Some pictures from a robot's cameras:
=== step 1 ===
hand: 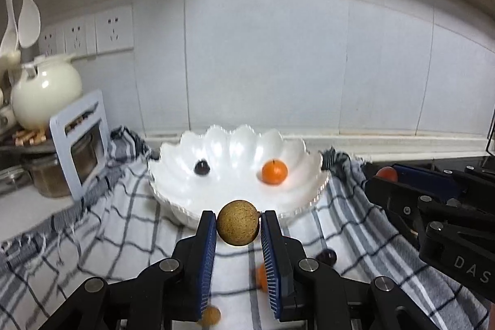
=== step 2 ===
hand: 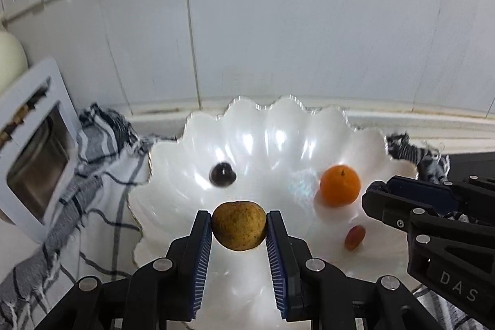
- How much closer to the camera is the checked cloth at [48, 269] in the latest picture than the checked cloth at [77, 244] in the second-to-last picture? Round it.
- 10cm.
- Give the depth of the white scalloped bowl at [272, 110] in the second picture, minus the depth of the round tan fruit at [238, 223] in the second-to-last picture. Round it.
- 20cm.
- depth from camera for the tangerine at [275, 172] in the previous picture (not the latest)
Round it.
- Approximately 43cm.
